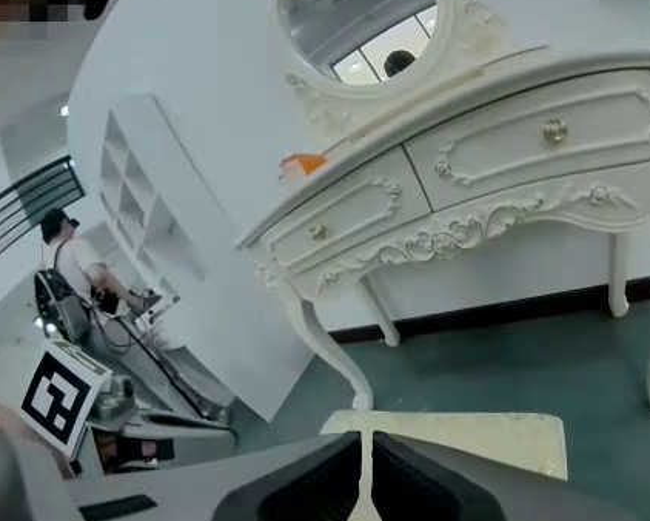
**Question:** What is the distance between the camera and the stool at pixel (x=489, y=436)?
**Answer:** 16.2 cm.

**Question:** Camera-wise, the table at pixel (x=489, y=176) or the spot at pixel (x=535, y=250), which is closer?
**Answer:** The table at pixel (x=489, y=176).

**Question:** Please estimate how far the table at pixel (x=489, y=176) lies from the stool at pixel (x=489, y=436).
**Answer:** 34.3 cm.

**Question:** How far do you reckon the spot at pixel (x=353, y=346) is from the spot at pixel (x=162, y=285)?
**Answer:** 151.0 cm.

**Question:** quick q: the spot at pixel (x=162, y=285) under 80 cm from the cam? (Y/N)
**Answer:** N.

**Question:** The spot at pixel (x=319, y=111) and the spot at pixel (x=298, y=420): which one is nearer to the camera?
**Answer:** The spot at pixel (x=319, y=111).

